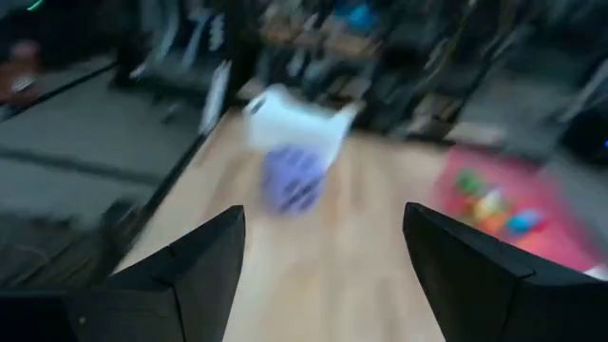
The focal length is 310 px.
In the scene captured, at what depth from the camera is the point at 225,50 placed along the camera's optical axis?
0.67m

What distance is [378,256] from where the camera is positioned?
0.44 metres

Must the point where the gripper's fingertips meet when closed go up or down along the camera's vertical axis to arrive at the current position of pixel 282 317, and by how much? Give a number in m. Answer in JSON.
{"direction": "down", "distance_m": 0.146}

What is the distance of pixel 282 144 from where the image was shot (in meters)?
0.61

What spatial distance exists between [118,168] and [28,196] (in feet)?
1.39

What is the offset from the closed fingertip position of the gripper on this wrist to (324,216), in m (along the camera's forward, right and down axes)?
(0.378, 0.025, 0.053)

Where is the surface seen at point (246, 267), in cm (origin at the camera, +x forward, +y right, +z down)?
(38.8, -6.9, 12.1)

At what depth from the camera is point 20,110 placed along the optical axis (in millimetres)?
2098

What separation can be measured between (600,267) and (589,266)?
24mm

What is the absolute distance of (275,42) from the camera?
67.7cm

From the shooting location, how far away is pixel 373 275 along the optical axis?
16.26 inches

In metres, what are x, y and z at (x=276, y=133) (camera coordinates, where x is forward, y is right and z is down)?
(0.600, -0.048, -0.072)

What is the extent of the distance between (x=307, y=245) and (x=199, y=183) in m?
0.20

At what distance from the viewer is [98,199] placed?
1.58 metres

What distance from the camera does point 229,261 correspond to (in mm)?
88

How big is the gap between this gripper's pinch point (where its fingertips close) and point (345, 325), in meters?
0.29

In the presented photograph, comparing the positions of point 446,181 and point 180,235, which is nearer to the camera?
point 180,235

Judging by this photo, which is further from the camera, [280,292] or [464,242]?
[280,292]

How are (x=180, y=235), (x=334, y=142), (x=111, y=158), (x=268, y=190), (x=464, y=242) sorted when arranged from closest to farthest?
1. (x=464, y=242)
2. (x=180, y=235)
3. (x=268, y=190)
4. (x=334, y=142)
5. (x=111, y=158)

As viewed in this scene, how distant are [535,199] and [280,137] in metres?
0.51

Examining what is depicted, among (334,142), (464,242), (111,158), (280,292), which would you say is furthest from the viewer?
(111,158)

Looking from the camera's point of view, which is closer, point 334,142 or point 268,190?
point 268,190

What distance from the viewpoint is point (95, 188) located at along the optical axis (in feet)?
5.37

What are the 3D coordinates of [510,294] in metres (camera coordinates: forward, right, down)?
(0.060, 0.041, 0.024)

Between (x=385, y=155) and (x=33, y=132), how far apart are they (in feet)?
7.41

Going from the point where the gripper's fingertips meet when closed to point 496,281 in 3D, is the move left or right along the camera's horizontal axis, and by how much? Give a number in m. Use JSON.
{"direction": "right", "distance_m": 0.030}

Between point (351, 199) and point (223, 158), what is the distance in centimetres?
24.3
